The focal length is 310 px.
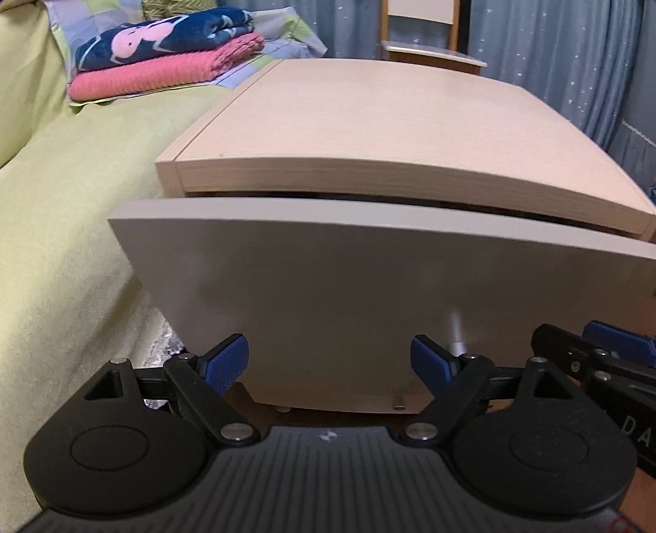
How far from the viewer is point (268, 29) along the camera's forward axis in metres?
1.113

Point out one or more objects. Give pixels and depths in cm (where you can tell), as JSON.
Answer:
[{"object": "pale wooden cabinet", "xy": [372, 118], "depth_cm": 21.0}, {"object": "small metal knob", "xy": [456, 341]}, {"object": "yellow-green cover", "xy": [57, 244]}]

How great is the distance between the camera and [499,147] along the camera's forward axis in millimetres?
187

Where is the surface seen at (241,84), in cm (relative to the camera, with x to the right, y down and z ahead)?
(-9.6, -19.9, 29.3)

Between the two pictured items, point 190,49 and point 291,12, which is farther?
point 291,12

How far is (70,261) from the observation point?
0.249 metres

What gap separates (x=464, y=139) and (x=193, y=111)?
488mm

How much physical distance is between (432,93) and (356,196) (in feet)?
0.584

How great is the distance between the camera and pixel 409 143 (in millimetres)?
182

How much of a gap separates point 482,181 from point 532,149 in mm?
77

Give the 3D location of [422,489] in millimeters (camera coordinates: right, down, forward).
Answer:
(16, 39, 42)

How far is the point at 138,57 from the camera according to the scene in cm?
56.0

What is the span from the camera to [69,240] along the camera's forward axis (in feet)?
0.829

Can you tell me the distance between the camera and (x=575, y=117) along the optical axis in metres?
1.246

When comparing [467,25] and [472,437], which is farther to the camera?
[467,25]

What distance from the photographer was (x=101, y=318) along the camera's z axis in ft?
0.946

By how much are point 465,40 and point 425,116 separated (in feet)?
4.955

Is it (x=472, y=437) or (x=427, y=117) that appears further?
(x=427, y=117)
